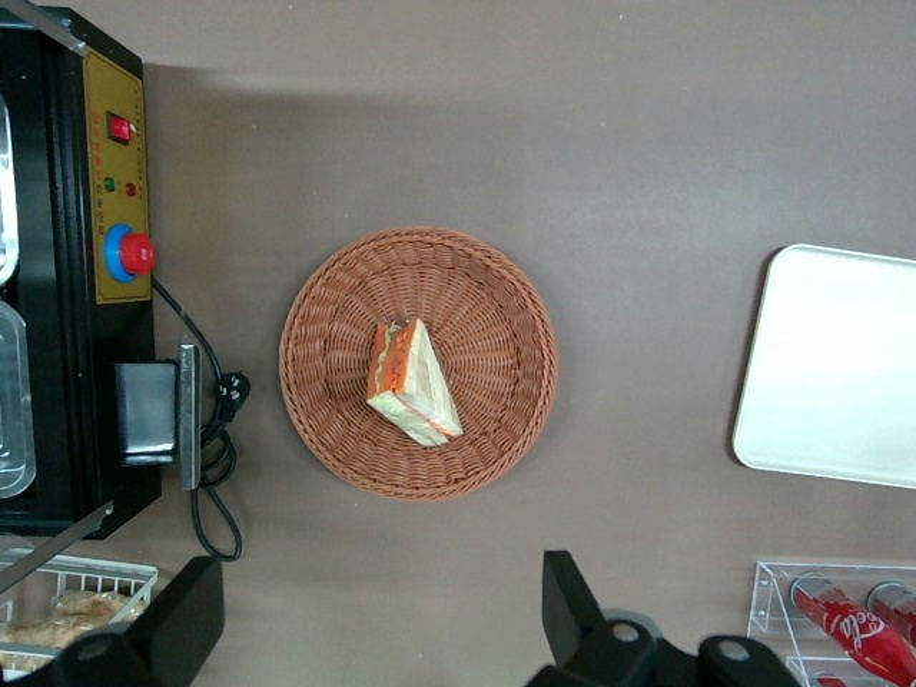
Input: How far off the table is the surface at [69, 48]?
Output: 128 millimeters
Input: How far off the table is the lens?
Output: 624 millimeters
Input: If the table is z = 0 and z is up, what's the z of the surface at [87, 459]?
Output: 121 millimeters
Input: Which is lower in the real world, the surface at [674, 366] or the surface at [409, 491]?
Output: the surface at [674, 366]
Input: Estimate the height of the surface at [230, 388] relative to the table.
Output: 27 millimeters
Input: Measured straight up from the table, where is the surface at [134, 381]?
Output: 68 millimeters
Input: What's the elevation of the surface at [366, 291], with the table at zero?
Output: 15 millimeters
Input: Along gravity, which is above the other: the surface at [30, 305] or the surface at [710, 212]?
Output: the surface at [30, 305]
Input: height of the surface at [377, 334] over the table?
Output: 32 millimeters
